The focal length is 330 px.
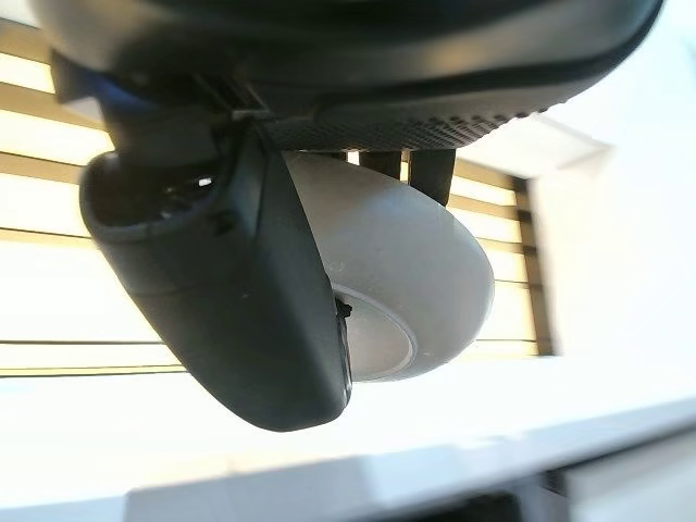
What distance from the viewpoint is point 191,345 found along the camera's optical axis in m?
0.061

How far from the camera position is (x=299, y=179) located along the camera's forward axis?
0.095m

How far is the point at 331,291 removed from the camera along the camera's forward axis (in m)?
0.097

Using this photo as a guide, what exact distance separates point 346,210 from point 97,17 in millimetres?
73

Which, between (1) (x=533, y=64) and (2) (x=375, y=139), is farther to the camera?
(2) (x=375, y=139)

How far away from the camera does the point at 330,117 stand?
0.061 m

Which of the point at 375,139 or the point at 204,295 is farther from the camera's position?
the point at 375,139

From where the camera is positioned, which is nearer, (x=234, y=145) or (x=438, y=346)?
(x=234, y=145)

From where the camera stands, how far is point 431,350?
11.8 centimetres

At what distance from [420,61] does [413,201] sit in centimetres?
6.1

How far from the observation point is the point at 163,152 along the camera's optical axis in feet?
0.170

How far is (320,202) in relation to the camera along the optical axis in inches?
4.00

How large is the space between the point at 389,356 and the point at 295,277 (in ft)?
0.239

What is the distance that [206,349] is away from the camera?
2.44 inches

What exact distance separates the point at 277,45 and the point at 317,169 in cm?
5.1

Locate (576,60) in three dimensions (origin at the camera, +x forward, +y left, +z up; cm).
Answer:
(5.3, -3.7, 3.4)

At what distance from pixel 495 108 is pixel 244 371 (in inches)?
2.80

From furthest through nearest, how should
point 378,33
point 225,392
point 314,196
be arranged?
1. point 314,196
2. point 225,392
3. point 378,33

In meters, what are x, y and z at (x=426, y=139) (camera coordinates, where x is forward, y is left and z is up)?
(0.076, -0.018, 0.030)

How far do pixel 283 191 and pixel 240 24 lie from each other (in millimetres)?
27

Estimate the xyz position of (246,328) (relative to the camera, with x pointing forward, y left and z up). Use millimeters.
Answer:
(61, 19, -11)

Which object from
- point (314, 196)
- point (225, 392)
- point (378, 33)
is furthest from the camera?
point (314, 196)

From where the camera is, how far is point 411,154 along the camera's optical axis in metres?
0.118
